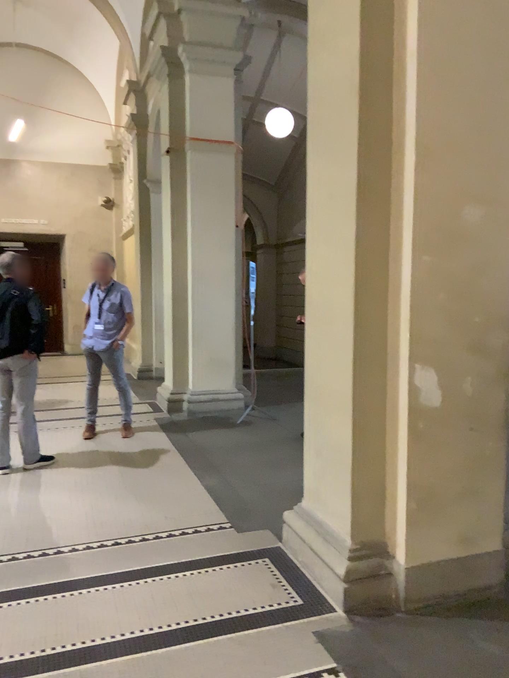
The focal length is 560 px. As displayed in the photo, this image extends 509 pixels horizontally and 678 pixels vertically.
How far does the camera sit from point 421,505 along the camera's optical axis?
8.68ft

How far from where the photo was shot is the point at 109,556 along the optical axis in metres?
3.14

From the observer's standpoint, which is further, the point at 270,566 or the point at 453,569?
the point at 270,566

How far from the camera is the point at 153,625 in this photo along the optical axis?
8.17 feet

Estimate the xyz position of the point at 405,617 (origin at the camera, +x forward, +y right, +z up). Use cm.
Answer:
(259, 69, -129)

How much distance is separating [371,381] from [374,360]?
104 mm

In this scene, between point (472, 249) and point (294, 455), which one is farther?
point (294, 455)

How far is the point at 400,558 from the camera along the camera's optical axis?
2.64 m

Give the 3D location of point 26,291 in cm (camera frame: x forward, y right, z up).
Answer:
(463, -188, 37)

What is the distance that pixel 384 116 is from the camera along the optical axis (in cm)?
258

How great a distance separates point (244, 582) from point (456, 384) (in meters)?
1.44

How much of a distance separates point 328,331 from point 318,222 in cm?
55

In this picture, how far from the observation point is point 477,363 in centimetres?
265

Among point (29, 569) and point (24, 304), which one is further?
point (24, 304)

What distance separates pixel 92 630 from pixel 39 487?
1.93 meters

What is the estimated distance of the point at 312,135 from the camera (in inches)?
109

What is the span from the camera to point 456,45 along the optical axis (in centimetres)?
250

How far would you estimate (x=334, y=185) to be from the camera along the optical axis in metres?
2.75

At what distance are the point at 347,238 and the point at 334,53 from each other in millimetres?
873

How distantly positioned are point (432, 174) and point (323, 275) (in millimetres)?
696

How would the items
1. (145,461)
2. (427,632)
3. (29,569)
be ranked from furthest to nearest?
1. (145,461)
2. (29,569)
3. (427,632)

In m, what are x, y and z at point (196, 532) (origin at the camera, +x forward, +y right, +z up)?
(3.46, -0.36, -1.20)

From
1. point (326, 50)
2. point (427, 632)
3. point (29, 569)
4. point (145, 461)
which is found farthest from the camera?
point (145, 461)
